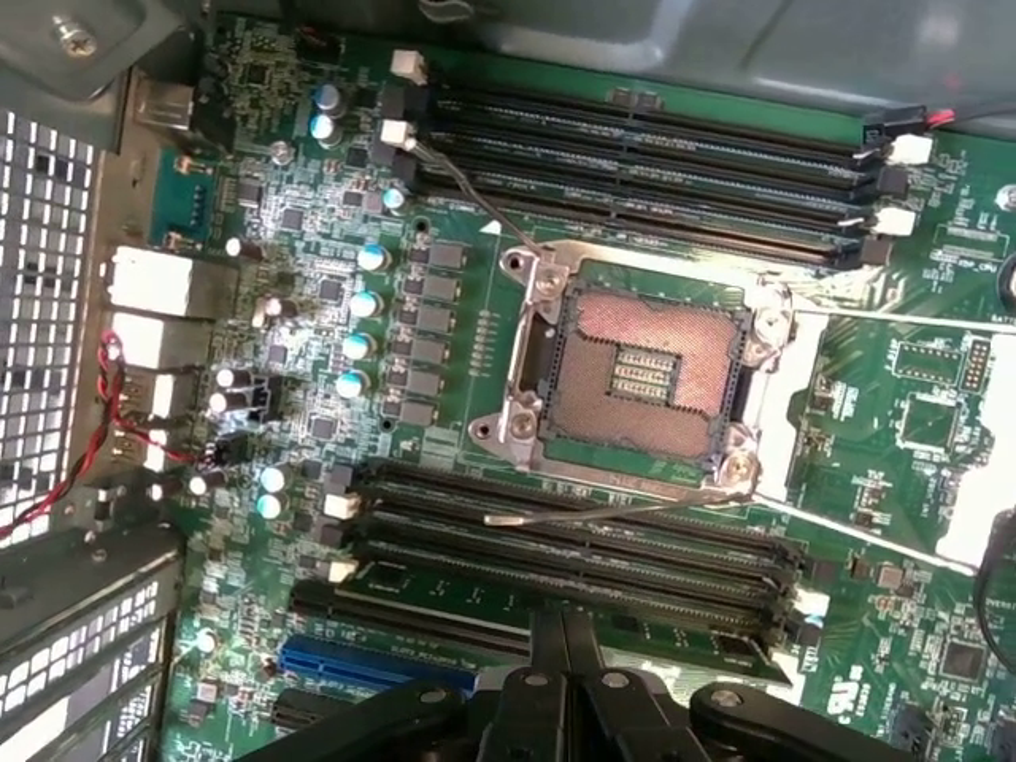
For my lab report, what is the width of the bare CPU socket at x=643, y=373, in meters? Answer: About 0.057 meters across.
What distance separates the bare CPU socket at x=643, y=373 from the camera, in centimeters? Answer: Close to 20.2 centimeters.
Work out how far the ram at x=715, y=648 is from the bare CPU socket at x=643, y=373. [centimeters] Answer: Roughly 8.8 centimeters.
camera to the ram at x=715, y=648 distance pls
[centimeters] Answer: It's 19.1 centimeters away.
